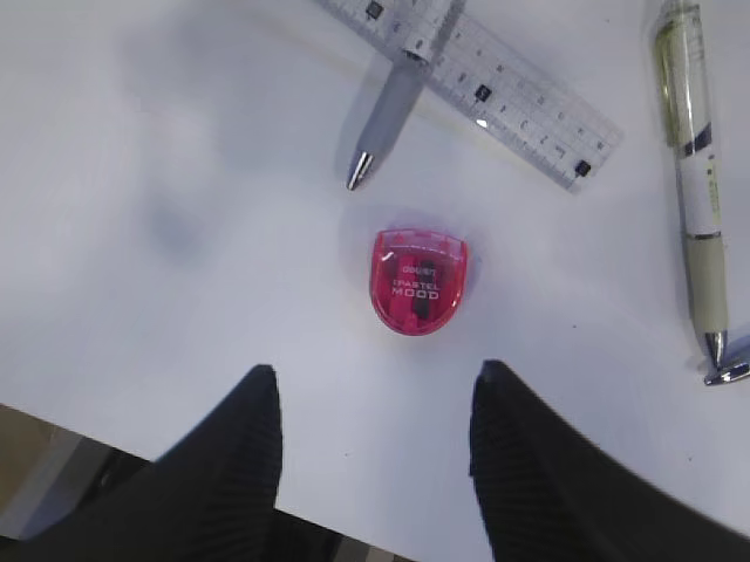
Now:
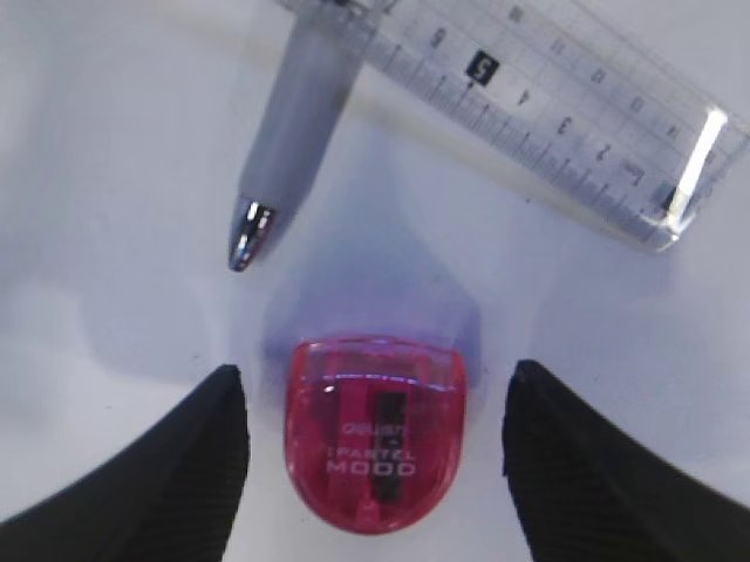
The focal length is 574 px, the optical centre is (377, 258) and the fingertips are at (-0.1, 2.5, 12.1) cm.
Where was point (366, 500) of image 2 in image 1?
[410, 312]
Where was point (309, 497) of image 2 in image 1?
[381, 310]
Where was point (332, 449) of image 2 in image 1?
[395, 280]
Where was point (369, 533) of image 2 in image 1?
[411, 334]
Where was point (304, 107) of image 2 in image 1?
[394, 105]
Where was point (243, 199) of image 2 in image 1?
[358, 151]
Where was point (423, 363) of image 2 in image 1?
[445, 243]
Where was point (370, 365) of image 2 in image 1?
[417, 242]
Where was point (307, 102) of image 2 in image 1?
[396, 103]
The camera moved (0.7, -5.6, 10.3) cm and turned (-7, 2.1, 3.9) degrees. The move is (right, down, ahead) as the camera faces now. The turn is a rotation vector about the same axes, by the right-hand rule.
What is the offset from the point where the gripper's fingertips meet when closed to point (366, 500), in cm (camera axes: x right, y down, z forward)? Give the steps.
Same point in image 1: (410, 312)
Lens distortion: small
Without the rotation = (410, 312) rotated by (7, -2.1, -3.9) degrees = (390, 240)
Disparity in y = 240 - 500 = -260 px
Pixels from centre = 240 - 258 = -18 px
Depth = (focal length × move down - pixels from centre × move ahead) / disparity = (574 × (-5.6) - (-18) × 10.3) / (-260) = (-3214.4 - (-185.4)) / (-260) = -3029 / (-260) = 11.7 cm
Right of the camera = (x - centre x) × depth / focal length = (366 - 377) × 11.7 / 574 = -0.2 cm
Down from the camera = (y - centre y) × depth / focal length = (500 - 258) × 11.7 / 574 = 4.9 cm
From the fingertips = (right, down, depth) - fingertips = (-0.2, 4.9, 11.7) - (-0.1, 2.5, 12.1) = (-0.1, 2.4, -0.4) cm
Is that point where the fingertips would close? no
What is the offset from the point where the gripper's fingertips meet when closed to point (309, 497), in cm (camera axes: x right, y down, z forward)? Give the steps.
Same point in image 1: (381, 310)
Lens distortion: small
Without the rotation = (381, 310) rotated by (7, -2.1, -3.9) degrees = (361, 240)
Disparity in y = 240 - 497 = -257 px
Pixels from centre = 240 - 258 = -18 px
Depth = (focal length × move down - pixels from centre × move ahead) / disparity = (574 × (-5.6) - (-18) × 10.3) / (-257) = (-3214.4 - (-185.4)) / (-257) = -3029 / (-257) = 11.8 cm
Right of the camera = (x - centre x) × depth / focal length = (309 - 377) × 11.8 / 574 = -1.4 cm
Down from the camera = (y - centre y) × depth / focal length = (497 - 258) × 11.8 / 574 = 4.9 cm
From the fingertips = (right, down, depth) - fingertips = (-1.4, 4.9, 11.8) - (-0.1, 2.5, 12.1) = (-1.3, 2.4, -0.3) cm
Is that point where the fingertips would close? no
